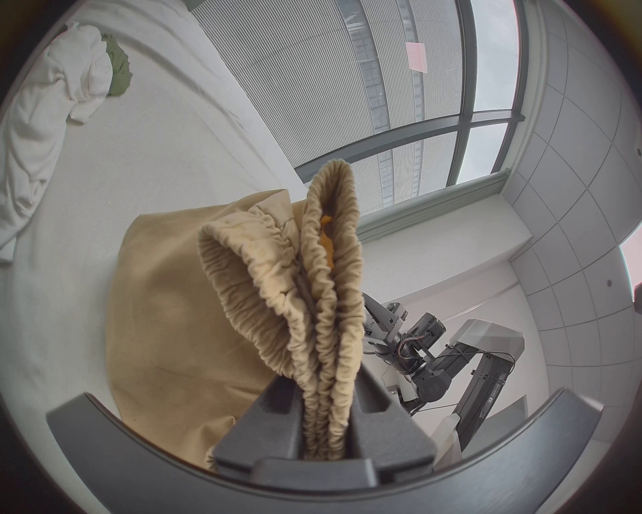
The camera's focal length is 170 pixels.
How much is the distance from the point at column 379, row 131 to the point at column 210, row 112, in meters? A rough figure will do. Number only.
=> 1.31
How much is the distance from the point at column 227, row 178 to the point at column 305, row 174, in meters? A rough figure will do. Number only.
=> 1.04
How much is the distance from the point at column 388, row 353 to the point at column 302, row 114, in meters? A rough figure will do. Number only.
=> 1.35
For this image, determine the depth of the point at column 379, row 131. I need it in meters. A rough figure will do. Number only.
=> 1.17
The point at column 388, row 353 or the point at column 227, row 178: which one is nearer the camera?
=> point at column 388, row 353
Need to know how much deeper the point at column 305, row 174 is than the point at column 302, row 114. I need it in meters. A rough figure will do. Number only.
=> 0.31
